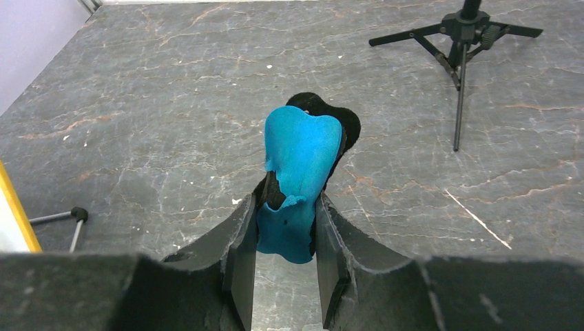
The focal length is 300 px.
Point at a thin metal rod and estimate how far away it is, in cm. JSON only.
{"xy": [465, 46], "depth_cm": 28.3}
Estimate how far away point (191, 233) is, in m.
0.316
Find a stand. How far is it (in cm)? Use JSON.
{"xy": [467, 25], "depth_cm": 27.7}
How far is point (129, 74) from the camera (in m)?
0.488
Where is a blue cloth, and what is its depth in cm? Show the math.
Pixel: (303, 136)
Endpoints: (272, 253), (307, 115)
Span in the image = √((307 − 272)² + (253 − 115)²) = 142 px
Physical span ≈ 6.4 cm
Depth = focal length × physical span / span in the image = 300 × 6.4 / 142 = 13.5 cm
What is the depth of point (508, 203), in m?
0.260
